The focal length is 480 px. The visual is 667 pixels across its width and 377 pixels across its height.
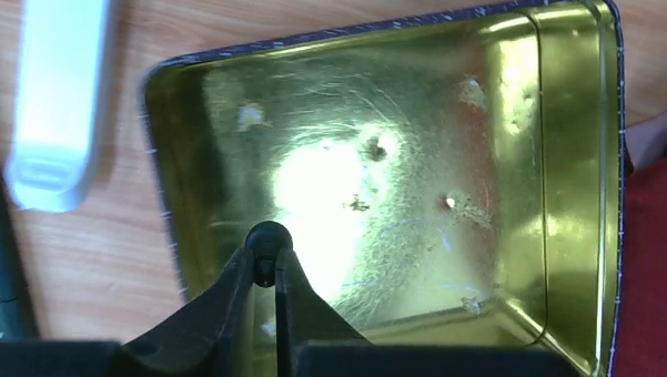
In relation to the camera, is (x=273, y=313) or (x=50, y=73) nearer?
(x=273, y=313)

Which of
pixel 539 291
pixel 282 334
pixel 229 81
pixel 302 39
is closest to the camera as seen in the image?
pixel 282 334

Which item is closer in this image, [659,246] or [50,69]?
[50,69]

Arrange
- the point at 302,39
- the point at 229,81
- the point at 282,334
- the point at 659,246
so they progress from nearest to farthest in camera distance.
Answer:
the point at 282,334
the point at 302,39
the point at 229,81
the point at 659,246

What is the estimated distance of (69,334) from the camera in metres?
0.221

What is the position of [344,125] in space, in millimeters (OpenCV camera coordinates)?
(4, -28, 218)

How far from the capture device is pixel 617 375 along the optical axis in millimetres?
224

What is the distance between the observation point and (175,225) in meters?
0.166

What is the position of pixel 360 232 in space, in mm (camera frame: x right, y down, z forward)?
(12, 21, 231)

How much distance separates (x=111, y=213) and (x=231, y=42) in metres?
0.095

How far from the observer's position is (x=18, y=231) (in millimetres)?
205

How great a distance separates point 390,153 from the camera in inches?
8.84

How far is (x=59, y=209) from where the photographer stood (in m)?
0.183

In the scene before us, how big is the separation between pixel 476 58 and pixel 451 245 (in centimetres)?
8.9

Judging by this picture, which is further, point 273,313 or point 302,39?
point 302,39

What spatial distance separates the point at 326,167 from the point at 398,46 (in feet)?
0.202

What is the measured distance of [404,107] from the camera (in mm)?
221

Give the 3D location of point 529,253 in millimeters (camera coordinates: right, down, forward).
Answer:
(96, 32, 246)

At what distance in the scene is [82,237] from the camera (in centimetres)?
21.2

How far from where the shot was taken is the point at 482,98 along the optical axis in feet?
0.739

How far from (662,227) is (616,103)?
77mm

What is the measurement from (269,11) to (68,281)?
0.511 ft

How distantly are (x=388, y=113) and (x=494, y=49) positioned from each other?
0.054 m
